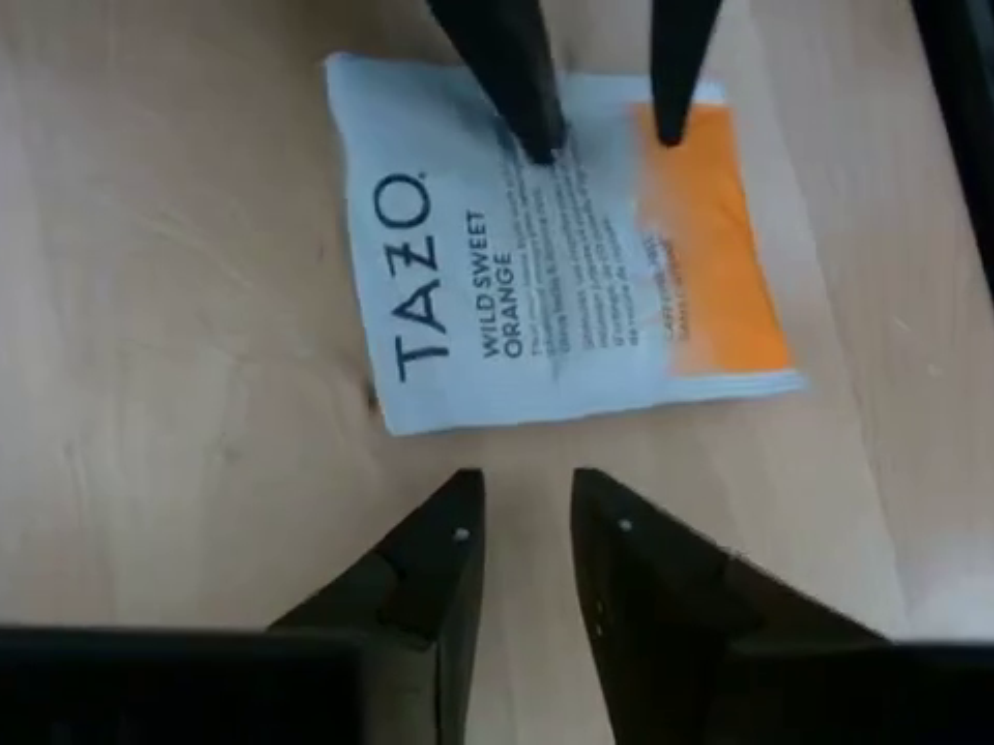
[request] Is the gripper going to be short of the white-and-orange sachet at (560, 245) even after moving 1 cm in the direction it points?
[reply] Yes
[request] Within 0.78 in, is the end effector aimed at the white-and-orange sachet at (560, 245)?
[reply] No
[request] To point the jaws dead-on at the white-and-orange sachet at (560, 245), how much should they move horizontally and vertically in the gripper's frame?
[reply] 0.8 cm to the right, 3.7 cm up
